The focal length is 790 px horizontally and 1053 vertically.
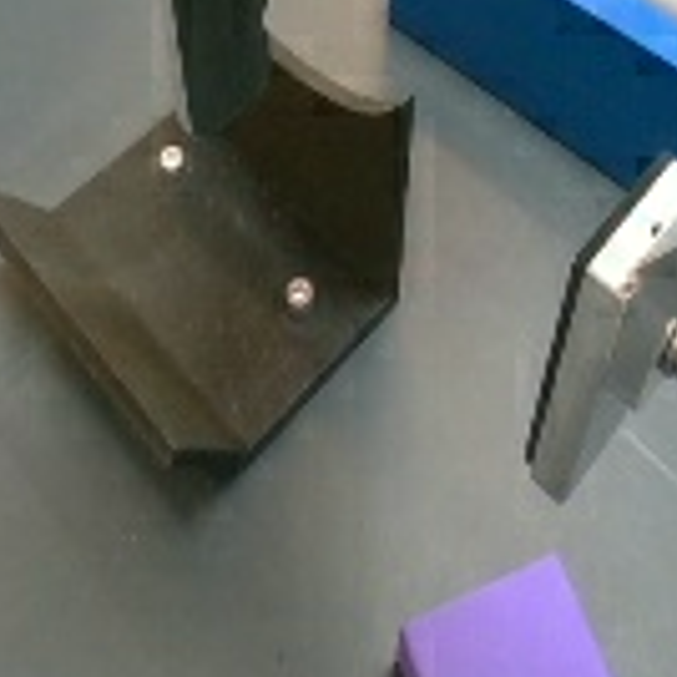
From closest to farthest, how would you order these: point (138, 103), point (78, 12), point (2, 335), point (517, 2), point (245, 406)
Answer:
point (245, 406) → point (2, 335) → point (517, 2) → point (138, 103) → point (78, 12)

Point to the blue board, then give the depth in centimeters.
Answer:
[543,32], 32.4 centimeters

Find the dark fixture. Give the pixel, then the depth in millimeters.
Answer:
[214, 260], 303 millimeters

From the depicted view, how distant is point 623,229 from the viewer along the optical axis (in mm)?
113

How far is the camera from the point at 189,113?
16.0 cm

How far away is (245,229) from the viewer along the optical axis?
1.020 feet

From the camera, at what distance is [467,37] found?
35.3cm

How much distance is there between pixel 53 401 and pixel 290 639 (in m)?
0.110

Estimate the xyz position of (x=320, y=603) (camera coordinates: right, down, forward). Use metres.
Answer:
(-0.006, 0.063, 0.247)

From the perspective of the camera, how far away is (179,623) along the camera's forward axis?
24.3 cm

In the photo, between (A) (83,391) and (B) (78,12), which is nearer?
(A) (83,391)

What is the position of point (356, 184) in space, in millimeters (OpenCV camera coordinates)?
(6, -40, 276)

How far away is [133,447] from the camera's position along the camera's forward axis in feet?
0.896

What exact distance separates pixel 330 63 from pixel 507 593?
0.213 meters

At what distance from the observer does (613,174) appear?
1.086 feet

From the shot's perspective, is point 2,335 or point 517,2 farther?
point 517,2

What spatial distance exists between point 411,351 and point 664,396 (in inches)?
3.62

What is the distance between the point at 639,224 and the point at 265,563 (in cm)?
17.0

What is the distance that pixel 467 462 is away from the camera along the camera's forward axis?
27.1 cm
